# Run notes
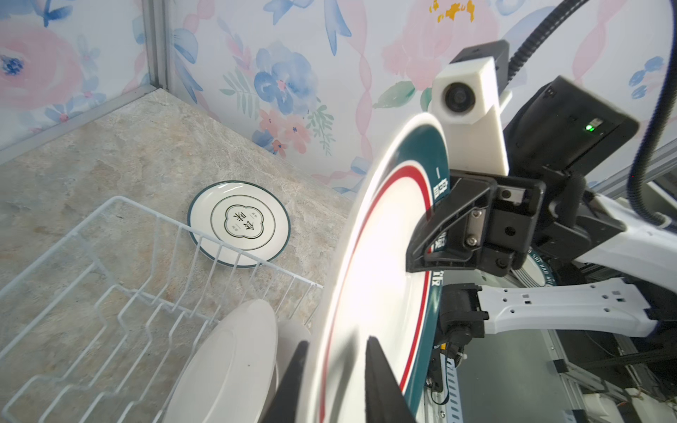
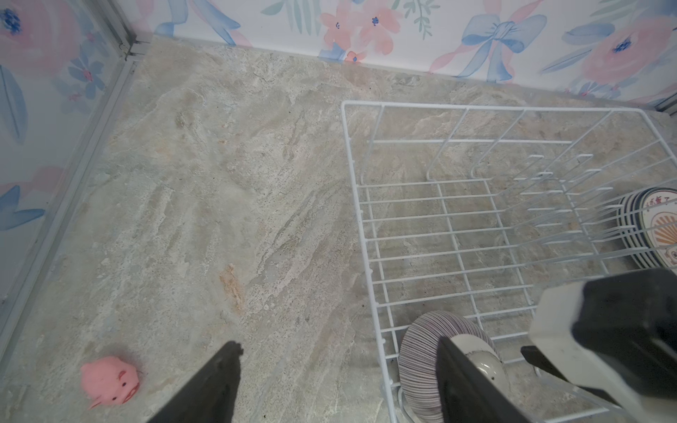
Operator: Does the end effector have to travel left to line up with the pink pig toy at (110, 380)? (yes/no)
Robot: Yes
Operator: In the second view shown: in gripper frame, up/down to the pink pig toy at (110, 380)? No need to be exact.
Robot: A correction of 0.14 m down.
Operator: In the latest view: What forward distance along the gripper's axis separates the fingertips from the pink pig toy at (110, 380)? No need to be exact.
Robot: 0.07 m from the fingertips.
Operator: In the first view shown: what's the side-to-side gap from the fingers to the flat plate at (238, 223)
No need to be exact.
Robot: Close to 0.17 m left.
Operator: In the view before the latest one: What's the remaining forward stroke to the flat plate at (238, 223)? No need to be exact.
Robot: 0.34 m in the pointing direction.
